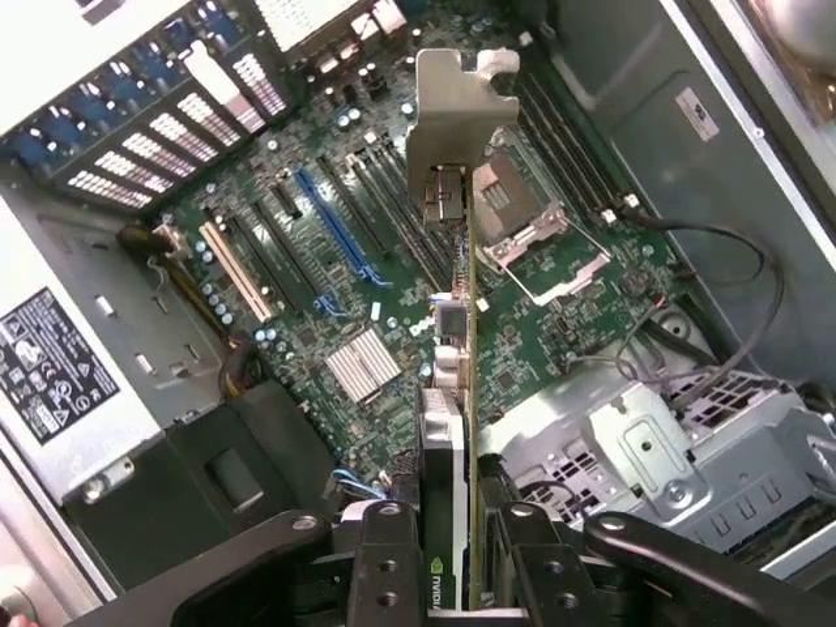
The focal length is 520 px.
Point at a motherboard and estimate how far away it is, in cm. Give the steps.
Position in the image: (311, 254)
Edge pixels: (307, 77), (522, 400)
Size in pixels = √((522 - 307)² + (400 - 77)²) = 388 px
True size ≈ 29.5 cm
Distance = focal length × true size / size in pixels = 520 × 29.5 / 388 = 39.5 cm
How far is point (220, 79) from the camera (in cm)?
30.5
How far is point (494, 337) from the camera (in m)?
0.40
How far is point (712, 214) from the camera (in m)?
0.33
